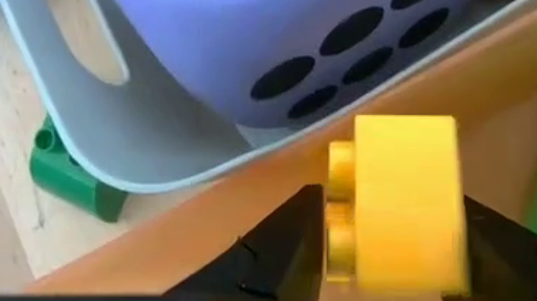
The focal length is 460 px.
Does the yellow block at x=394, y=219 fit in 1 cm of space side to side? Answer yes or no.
No
